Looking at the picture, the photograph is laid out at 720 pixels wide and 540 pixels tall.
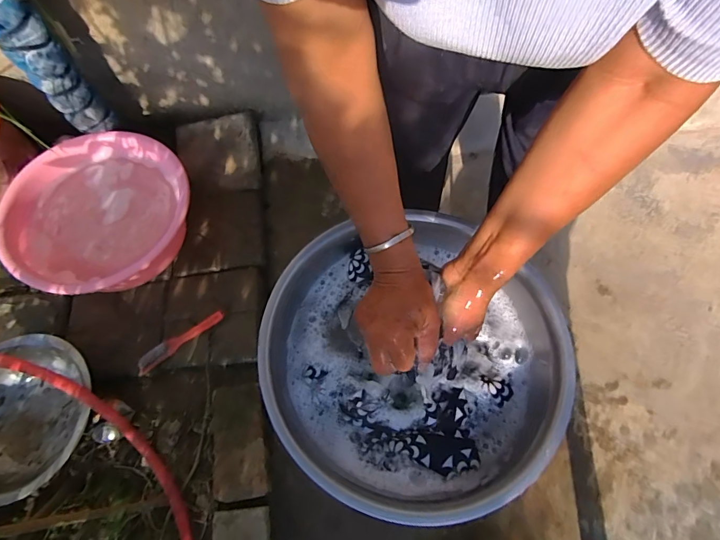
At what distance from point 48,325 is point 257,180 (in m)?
0.647

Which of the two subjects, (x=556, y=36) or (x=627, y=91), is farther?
(x=627, y=91)

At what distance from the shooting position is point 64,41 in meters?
0.888

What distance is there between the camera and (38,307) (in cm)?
100.9

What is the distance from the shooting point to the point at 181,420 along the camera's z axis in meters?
0.928

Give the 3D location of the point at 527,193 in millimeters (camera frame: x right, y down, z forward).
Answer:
(148, -68, 370)

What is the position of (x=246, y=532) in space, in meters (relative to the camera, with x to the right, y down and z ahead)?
(-0.229, 0.525, 0.808)

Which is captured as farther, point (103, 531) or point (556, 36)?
point (103, 531)

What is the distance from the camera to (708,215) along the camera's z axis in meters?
1.159

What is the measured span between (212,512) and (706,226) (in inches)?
55.87

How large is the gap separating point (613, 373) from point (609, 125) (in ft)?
2.830

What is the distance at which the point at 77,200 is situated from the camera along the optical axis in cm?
102.8

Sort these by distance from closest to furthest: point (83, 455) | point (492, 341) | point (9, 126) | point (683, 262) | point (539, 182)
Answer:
point (539, 182), point (492, 341), point (83, 455), point (9, 126), point (683, 262)

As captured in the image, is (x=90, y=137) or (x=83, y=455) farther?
(x=90, y=137)

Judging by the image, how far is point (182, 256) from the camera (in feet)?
3.544

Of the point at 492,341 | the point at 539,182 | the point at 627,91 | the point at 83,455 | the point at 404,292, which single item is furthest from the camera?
the point at 83,455

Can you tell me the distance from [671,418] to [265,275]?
100.7 centimetres

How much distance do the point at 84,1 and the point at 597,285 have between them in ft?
4.553

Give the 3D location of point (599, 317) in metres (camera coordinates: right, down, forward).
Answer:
(0.598, 0.120, 1.054)

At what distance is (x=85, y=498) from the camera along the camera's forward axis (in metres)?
0.851

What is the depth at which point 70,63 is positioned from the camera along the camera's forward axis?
0.900m

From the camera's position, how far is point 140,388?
95.6 centimetres

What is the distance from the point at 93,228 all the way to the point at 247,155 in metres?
0.442
